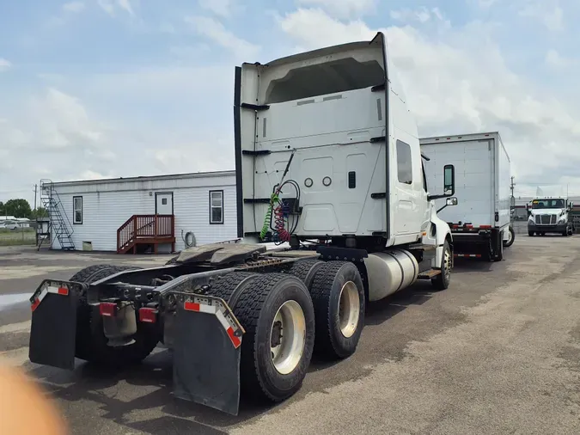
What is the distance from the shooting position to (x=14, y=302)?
9.33 metres

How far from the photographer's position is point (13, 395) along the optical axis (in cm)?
453

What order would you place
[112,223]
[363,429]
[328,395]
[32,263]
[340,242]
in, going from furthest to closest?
[112,223] > [32,263] > [340,242] > [328,395] > [363,429]

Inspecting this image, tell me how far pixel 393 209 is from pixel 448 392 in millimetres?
3019

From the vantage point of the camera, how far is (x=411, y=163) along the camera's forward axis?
7.98 metres

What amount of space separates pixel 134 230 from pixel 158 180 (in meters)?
2.89

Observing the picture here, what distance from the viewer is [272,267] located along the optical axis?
5.74 meters

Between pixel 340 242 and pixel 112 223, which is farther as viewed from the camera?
pixel 112 223

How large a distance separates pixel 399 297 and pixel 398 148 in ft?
11.7

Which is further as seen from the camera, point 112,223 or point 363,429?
point 112,223

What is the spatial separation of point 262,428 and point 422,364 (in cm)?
231

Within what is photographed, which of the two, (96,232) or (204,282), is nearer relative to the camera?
(204,282)

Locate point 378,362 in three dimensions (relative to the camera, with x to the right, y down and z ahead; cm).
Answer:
(100, 163, 541)

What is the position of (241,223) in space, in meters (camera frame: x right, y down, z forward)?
(-0.78, 0.09, 7.80)

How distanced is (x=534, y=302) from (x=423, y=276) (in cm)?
204

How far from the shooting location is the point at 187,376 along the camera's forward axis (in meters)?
3.76

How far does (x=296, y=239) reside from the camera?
7.71 meters

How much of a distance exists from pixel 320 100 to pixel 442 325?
3888mm

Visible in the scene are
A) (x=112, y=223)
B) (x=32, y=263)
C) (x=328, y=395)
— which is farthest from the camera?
(x=112, y=223)

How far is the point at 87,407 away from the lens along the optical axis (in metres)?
4.20

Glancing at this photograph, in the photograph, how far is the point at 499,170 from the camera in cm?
1376

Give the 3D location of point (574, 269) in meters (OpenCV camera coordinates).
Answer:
(8.13, 1.49, 13.73)

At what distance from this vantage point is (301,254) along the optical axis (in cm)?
655
